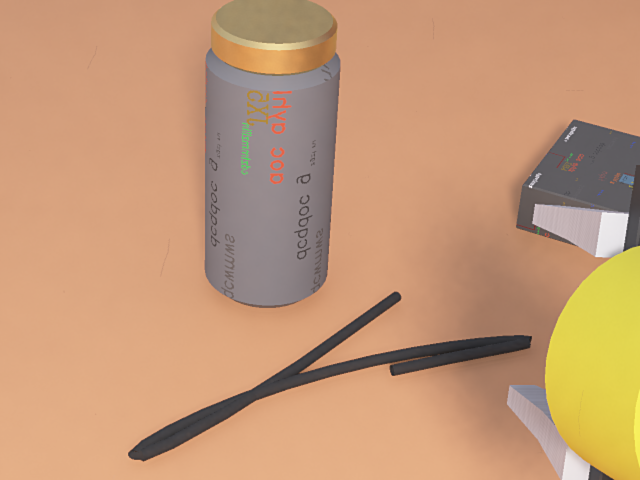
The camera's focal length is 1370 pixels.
Query: depth from camera for the jar at pixel 270,149
I need it in cm.
Result: 60.0 cm
Query: Which has the larger depth value, the spot at 259,173 or the spot at 344,203?
Result: the spot at 344,203
Query: I need to know which of the spot at 268,475 and the spot at 597,387 is farther from the camera.
Result: the spot at 268,475
